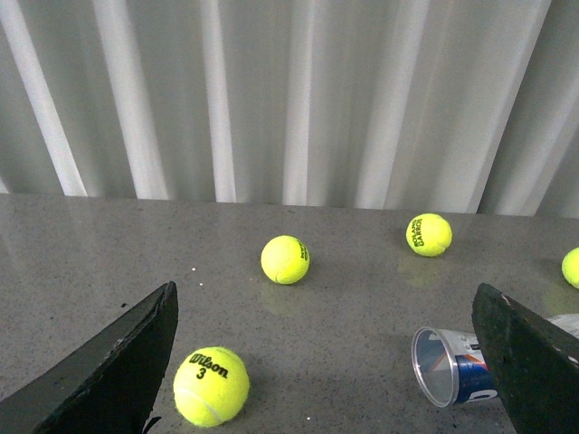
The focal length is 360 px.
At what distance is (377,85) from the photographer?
0.603 metres

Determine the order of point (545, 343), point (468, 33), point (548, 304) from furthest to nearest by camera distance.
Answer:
point (468, 33) → point (548, 304) → point (545, 343)

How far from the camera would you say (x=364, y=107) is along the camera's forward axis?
627 millimetres

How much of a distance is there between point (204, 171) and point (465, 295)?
19.89 inches

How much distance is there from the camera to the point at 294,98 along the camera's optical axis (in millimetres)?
605

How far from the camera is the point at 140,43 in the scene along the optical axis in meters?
0.551

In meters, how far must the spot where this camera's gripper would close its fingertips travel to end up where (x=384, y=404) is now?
0.326

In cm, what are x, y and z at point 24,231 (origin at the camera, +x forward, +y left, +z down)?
(59.0, 43.7, 1.4)

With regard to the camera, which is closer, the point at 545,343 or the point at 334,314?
the point at 545,343

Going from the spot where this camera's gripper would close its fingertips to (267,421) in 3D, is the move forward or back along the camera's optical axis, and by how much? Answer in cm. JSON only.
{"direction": "forward", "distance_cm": 24.3}

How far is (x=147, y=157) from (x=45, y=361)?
37.9 centimetres

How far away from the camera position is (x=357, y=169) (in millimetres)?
693

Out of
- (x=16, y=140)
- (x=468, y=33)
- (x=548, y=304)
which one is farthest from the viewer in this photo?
(x=16, y=140)

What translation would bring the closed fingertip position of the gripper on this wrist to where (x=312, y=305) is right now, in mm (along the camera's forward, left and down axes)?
(382, -22, 89)

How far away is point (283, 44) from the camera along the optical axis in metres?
0.567

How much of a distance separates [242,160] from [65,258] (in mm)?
327

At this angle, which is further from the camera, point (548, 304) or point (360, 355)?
point (548, 304)

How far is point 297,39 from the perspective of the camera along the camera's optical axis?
55.2 cm

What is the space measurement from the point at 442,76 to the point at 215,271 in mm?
489

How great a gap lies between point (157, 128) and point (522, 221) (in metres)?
0.722

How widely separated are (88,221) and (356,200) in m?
0.497

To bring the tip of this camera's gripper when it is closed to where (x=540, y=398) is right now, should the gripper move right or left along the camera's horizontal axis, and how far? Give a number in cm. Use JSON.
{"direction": "right", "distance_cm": 4.5}

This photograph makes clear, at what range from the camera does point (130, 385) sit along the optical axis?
0.075 meters

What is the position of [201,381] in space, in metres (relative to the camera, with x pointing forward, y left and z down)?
(0.313, 0.077, 0.138)

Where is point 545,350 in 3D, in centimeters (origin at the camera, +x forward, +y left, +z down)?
(7.5, -5.4, 2.7)

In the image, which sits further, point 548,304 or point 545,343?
point 548,304

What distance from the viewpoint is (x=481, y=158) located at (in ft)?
2.162
